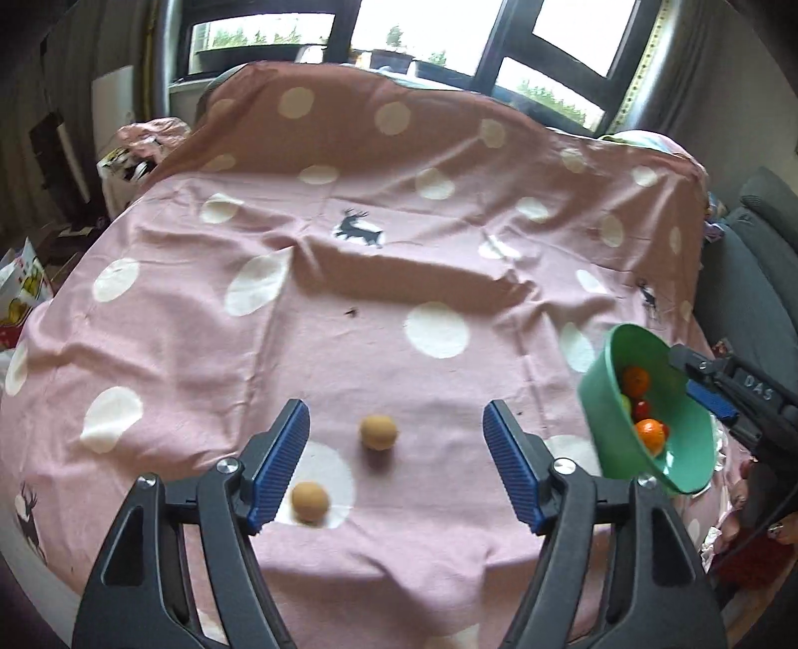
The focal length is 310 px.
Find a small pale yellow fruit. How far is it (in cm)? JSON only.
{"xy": [378, 429], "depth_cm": 20.3}
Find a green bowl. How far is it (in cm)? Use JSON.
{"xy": [633, 348], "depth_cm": 28.6}
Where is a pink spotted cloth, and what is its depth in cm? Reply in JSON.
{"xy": [248, 287], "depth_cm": 25.9}
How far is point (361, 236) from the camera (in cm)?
37.6
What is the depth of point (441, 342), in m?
0.295
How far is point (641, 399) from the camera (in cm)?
28.1
